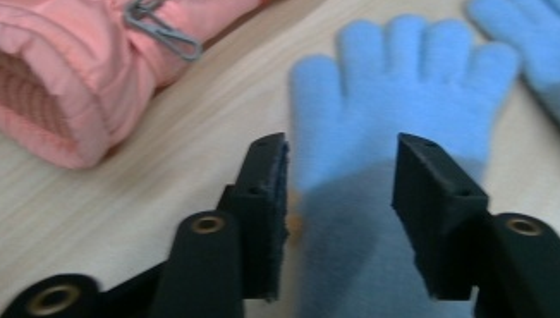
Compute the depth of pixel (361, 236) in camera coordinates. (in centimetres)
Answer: 11.8
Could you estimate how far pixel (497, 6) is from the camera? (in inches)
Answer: 6.5
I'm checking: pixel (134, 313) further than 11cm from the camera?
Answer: no
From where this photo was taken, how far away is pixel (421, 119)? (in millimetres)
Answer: 137
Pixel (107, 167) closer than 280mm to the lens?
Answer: yes
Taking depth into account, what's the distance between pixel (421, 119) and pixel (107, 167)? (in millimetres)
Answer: 120
